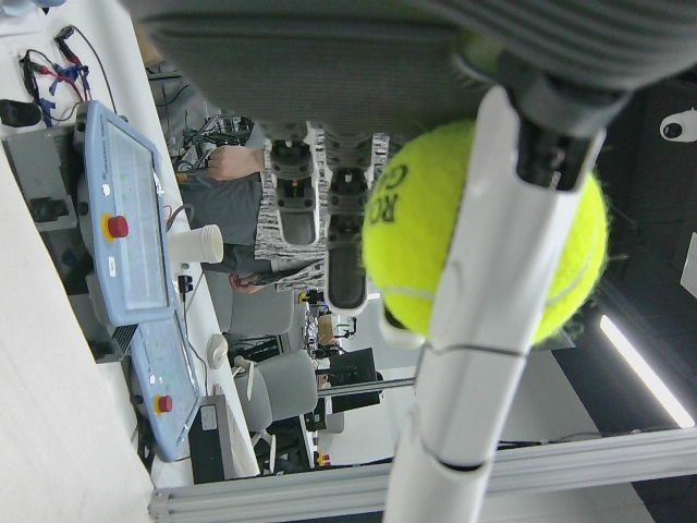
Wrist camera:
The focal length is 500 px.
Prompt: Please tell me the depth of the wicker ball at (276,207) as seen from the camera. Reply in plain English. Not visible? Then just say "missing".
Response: missing

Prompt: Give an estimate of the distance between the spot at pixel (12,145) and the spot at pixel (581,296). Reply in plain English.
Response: My estimate is 58.1 cm.

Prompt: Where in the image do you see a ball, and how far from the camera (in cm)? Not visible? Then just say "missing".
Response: (423,223), 9.0 cm

